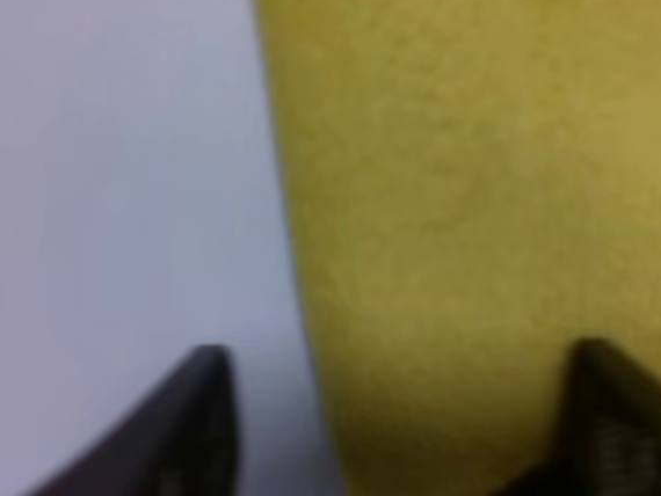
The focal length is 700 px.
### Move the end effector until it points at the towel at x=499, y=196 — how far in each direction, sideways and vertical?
right by 14 millimeters, up by 39 millimeters

